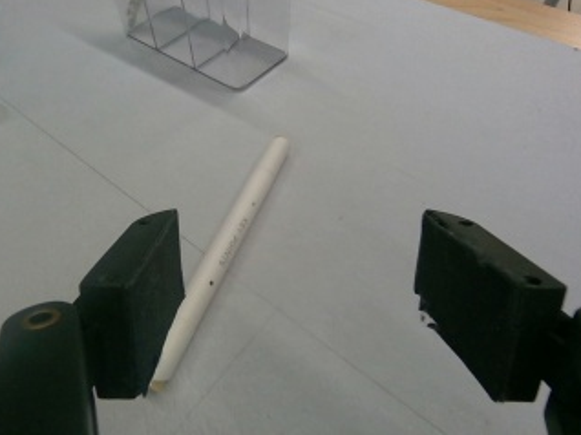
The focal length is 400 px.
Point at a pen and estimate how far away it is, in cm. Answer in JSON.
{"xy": [238, 223], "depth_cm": 19.6}
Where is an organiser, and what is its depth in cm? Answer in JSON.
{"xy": [209, 37], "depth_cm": 25.5}
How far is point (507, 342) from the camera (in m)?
0.071
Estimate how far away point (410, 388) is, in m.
0.160
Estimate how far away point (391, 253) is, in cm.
19.6
